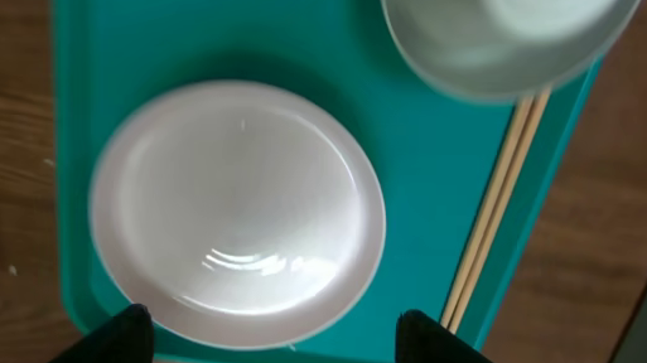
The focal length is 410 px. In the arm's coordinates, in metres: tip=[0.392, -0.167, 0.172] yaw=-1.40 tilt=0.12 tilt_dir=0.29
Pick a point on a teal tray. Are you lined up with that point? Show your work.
Teal tray: at (175, 20)
Where the gripper would land: (279, 145)
Offset right in the image: about -0.061 m
Offset up in the image: about 0.074 m
Image right, in the arm's axes = (cos(yaw), sin(yaw)) = (cos(-1.40), sin(-1.40)) = (0.170, -0.985)
Image up, in the arm's axes = (-sin(yaw), cos(yaw)) = (0.985, 0.170)
Move = offset right * image right + offset up * image up = -0.061 * (0.170, -0.985) + 0.074 * (0.985, 0.170) = (0.063, 0.073) m
New position = tip + move = (0.392, -0.167) + (0.063, 0.073) = (0.455, -0.094) m
Length of the move = sqrt(0.063^2 + 0.073^2) = 0.096 m
Lined up (within 0.02 m)? 0.096 >= 0.02, so no
